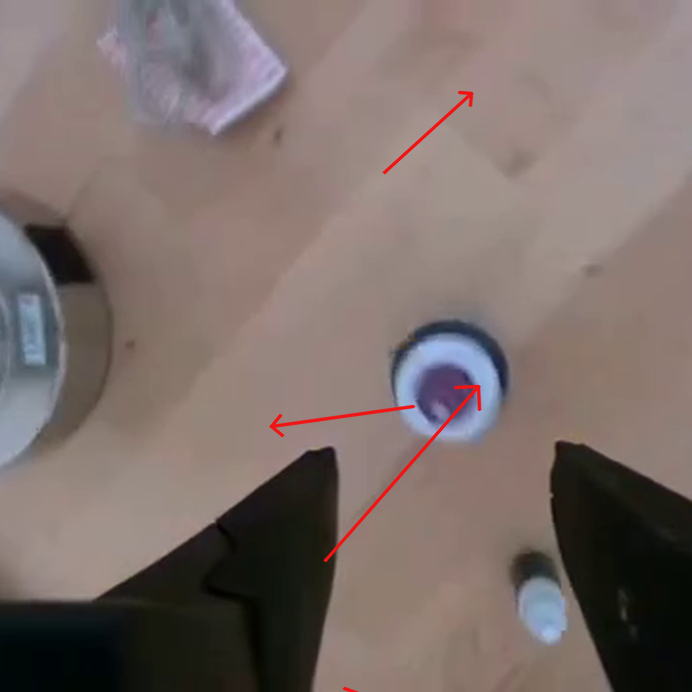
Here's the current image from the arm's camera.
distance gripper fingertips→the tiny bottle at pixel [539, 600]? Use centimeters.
around 16.0 cm

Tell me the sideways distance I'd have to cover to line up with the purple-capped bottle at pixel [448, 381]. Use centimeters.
right by 1.6 cm

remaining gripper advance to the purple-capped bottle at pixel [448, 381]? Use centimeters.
around 13.2 cm

